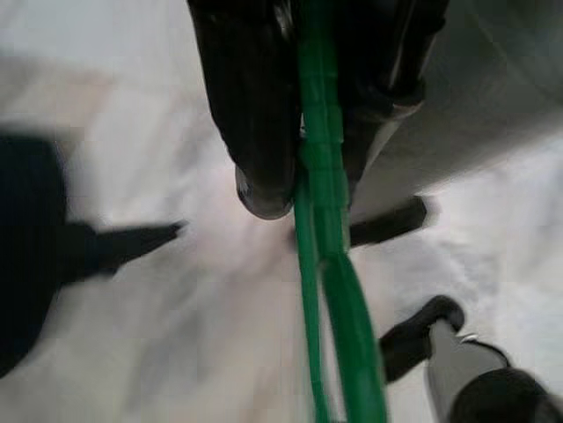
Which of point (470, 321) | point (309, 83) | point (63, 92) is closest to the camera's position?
point (309, 83)

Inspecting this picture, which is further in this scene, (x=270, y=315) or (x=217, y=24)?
(x=270, y=315)

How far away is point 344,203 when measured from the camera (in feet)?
0.204

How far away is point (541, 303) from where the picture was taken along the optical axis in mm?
593

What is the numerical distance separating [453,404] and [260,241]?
389mm

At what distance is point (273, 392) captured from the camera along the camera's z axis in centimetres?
60.2

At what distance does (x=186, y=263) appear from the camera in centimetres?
62.9

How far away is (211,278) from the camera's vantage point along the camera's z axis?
62.5 centimetres

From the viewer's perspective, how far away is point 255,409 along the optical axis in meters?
0.601

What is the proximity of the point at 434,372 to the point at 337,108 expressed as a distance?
405mm

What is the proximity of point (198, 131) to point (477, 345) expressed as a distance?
21.74 inches

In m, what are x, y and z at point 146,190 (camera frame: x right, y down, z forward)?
(-0.254, -0.054, 0.648)

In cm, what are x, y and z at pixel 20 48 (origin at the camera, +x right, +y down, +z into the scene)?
(-63.9, -41.7, 84.1)

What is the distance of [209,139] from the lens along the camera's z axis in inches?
25.67

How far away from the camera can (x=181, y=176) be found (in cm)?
64.7

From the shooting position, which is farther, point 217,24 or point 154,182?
point 154,182

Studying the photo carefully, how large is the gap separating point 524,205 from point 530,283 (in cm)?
13.4
